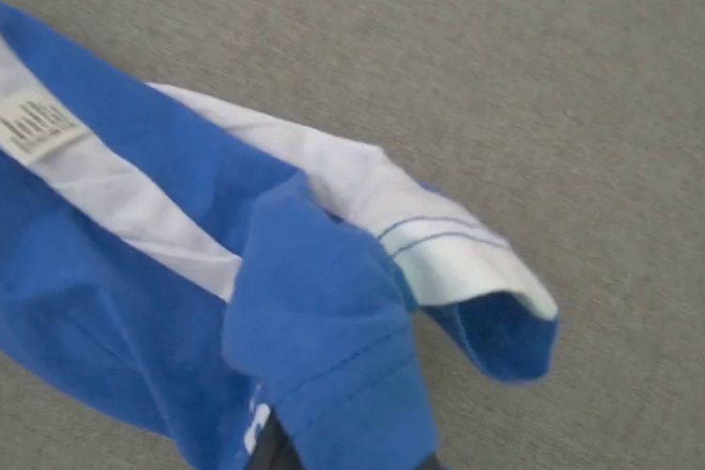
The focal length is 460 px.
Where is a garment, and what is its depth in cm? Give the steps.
Location: (23, 202)
Edges: (56, 387), (217, 102)
Span in pixels = √((217 - 56)² + (387 - 102)²) = 327 px
True span ≈ 12.9 cm
Distance = focal length × true span / span in pixels = 460 × 12.9 / 327 = 18.1 cm
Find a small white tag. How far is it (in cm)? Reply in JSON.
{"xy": [28, 122], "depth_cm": 17.2}
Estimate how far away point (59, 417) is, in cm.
19.5
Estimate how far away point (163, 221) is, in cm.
17.2
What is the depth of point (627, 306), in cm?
19.6
